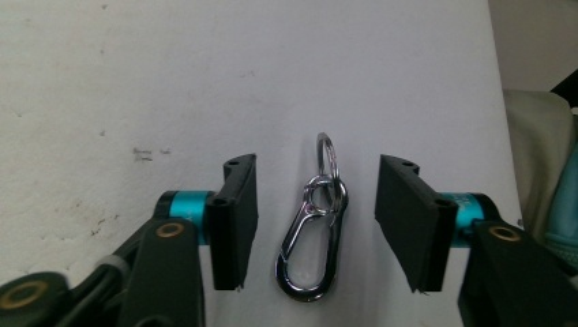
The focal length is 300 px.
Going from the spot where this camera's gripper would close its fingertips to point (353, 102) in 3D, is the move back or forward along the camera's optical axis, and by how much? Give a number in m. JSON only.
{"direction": "forward", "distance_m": 0.023}

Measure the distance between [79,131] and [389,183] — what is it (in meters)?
0.129

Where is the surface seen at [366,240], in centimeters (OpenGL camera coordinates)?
(3.1, -3.1, -12.0)

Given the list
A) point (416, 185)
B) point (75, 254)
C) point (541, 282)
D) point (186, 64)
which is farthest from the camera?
point (186, 64)

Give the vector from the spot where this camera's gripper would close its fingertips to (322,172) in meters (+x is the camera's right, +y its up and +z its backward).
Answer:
(0.004, 0.004, -0.011)

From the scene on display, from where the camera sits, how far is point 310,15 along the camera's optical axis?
150mm

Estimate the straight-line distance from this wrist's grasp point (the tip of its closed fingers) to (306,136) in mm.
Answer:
26

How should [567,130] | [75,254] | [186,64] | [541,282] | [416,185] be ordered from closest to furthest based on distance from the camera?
[541,282], [416,185], [75,254], [186,64], [567,130]

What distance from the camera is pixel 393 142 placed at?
5.20 inches

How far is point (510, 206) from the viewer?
0.414 ft

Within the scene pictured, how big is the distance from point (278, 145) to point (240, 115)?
0.073 feet

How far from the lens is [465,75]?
143mm

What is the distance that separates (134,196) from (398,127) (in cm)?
11.8

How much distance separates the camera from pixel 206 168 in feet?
0.412

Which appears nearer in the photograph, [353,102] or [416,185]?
[416,185]

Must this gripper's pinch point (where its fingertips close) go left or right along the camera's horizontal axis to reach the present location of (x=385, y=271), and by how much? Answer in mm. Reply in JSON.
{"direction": "right", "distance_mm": 28}

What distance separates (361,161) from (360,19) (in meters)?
0.076

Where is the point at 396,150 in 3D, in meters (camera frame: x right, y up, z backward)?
(0.047, 0.006, -0.131)

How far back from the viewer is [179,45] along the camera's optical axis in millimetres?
142

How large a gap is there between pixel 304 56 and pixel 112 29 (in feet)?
0.311

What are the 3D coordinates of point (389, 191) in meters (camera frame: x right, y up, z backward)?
(0.031, -0.009, -0.092)

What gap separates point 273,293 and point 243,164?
54mm

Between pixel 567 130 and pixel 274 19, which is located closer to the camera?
pixel 274 19

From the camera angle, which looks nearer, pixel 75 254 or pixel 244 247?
pixel 244 247

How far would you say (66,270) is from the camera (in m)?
0.112

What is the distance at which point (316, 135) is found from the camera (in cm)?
13.2

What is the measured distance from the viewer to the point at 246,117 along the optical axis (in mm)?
133
